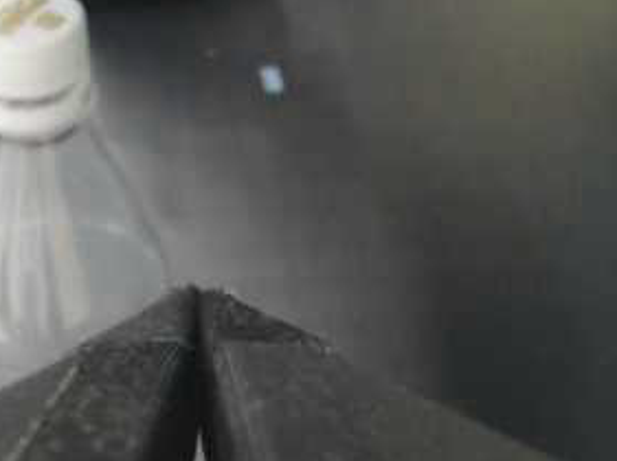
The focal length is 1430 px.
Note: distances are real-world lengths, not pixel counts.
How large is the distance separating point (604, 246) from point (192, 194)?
18.0cm

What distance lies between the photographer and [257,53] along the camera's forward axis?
2.403 ft

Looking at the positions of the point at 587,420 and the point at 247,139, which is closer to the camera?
the point at 587,420

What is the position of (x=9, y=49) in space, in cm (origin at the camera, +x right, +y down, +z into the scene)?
(-7.4, -4.5, 35.3)

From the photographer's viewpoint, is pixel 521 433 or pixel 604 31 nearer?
pixel 521 433

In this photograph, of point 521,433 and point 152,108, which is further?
point 152,108

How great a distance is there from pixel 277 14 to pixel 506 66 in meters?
0.13

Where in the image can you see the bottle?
(53, 262)

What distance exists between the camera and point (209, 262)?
602 mm

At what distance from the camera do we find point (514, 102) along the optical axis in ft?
2.30

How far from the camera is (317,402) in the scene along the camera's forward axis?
0.365 feet

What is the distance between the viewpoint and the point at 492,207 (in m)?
0.63

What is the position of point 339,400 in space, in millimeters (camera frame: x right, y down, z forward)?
(2, 13, 111)

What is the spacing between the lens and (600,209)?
0.64 m

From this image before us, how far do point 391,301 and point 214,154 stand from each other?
0.418 ft

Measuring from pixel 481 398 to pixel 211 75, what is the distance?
25.0cm

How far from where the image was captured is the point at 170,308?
0.471 feet

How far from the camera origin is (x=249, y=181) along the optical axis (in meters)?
0.65
